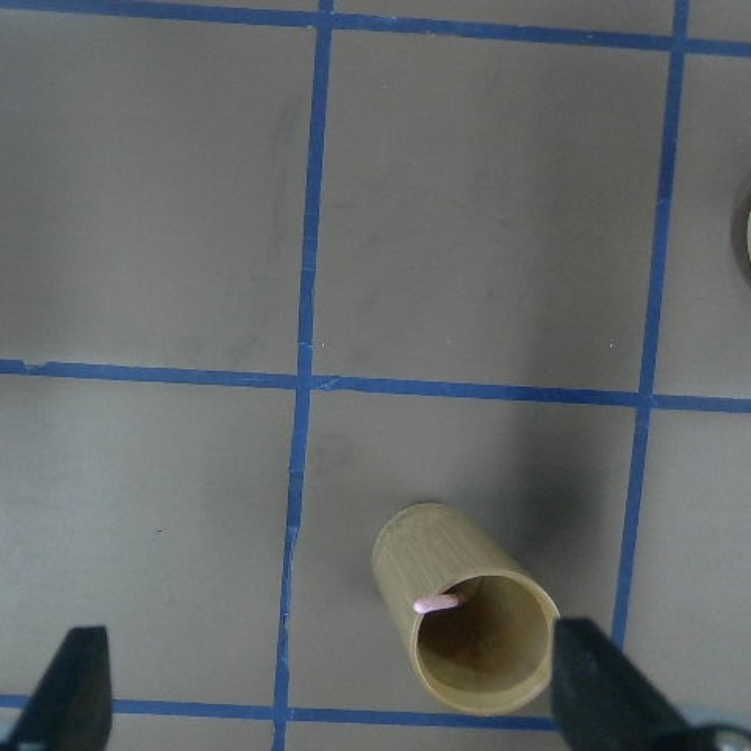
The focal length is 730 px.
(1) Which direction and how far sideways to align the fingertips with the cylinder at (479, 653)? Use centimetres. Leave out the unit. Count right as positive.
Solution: +11.5
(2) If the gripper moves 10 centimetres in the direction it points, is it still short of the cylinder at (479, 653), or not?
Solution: yes
